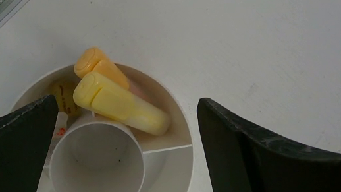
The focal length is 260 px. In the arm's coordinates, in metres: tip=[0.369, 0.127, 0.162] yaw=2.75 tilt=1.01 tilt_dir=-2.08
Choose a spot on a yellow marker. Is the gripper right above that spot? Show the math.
Yellow marker: at (121, 104)
Going straight down, the gripper lands at: (120, 102)
Error right in the image ≈ 0.000 m
Error up in the image ≈ -0.001 m
Image right, in the arm's axes = (cos(yaw), sin(yaw)) = (cos(2.75), sin(2.75)) = (-0.924, 0.382)
Image up, in the arm's axes = (-sin(yaw), cos(yaw)) = (-0.382, -0.924)
Move = error right × image right + error up × image up = 0.000 × (-0.924, 0.382) + (-0.001) × (-0.382, -0.924) = (0.000, 0.001) m
Target = tip + move = (0.369, 0.127) + (0.000, 0.001) = (0.369, 0.128) m
Length of the move = √(0.000² + 0.001²) = 0.001 m
Lined up (within 0.02 m)? 0.001 < 0.02, so yes
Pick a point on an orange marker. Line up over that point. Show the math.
Orange marker: at (102, 64)
Going straight down, the gripper lands at: (120, 102)
Error right in the image ≈ -0.013 m
Error up in the image ≈ 0.025 m
Image right, in the arm's axes = (cos(yaw), sin(yaw)) = (cos(2.75), sin(2.75)) = (-0.924, 0.382)
Image up, in the arm's axes = (-sin(yaw), cos(yaw)) = (-0.382, -0.924)
Move = error right × image right + error up × image up = -0.013 × (-0.924, 0.382) + 0.025 × (-0.382, -0.924) = (0.002, -0.028) m
Target = tip + move = (0.369, 0.127) + (0.002, -0.028) = (0.371, 0.099) m
Length of the move = √(0.002² + (-0.028)²) = 0.028 m
Already lined up (within 0.02 m)? 0.028 ≥ 0.02, so no
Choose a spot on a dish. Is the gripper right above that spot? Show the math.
Dish: at (156, 180)
Going straight down, the gripper lands at: (120, 102)
Error right in the image ≈ 0.045 m
Error up in the image ≈ -0.075 m
Image right, in the arm's axes = (cos(yaw), sin(yaw)) = (cos(2.75), sin(2.75)) = (-0.924, 0.382)
Image up, in the arm's axes = (-sin(yaw), cos(yaw)) = (-0.382, -0.924)
Move = error right × image right + error up × image up = 0.045 × (-0.924, 0.382) + (-0.075) × (-0.382, -0.924) = (-0.013, 0.086) m
Target = tip + move = (0.369, 0.127) + (-0.013, 0.086) = (0.356, 0.213) m
Length of the move = √((-0.013)² + 0.086²) = 0.087 m
Lined up (within 0.02 m)? 0.087 ≥ 0.02, so no
